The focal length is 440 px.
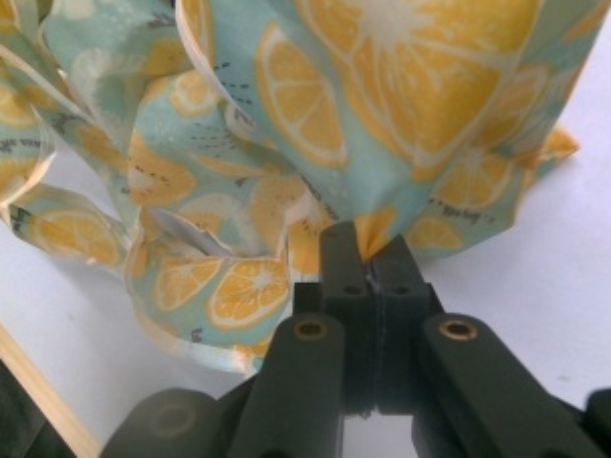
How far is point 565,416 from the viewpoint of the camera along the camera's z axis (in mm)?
53

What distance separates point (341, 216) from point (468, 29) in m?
0.06

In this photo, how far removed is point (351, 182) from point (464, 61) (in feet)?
0.13

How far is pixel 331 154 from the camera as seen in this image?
0.10m

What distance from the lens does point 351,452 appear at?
0.24 metres

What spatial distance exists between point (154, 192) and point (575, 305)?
0.23m

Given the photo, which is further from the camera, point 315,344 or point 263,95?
point 263,95

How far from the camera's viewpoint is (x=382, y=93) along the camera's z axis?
86 mm

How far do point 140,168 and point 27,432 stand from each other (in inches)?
14.65

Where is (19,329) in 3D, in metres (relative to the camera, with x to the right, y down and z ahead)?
(-0.190, 0.067, 0.293)

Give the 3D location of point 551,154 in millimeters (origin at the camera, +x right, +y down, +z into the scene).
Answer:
(154, -47, 269)

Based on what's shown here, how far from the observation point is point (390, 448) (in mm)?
237

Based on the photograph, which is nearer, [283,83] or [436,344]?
[436,344]

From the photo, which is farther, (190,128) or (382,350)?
(190,128)

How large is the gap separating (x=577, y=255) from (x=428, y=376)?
0.23 metres

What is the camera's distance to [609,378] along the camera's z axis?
0.755 feet

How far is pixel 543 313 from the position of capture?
9.66 inches

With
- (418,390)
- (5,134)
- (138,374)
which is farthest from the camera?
(138,374)

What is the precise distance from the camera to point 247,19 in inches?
3.73

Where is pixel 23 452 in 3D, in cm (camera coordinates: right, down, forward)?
(-25.9, 20.6, 40.4)

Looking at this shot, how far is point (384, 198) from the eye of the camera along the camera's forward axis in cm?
9.6

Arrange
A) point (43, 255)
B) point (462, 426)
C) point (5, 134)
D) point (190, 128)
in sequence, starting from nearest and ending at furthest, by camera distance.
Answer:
point (462, 426)
point (190, 128)
point (5, 134)
point (43, 255)
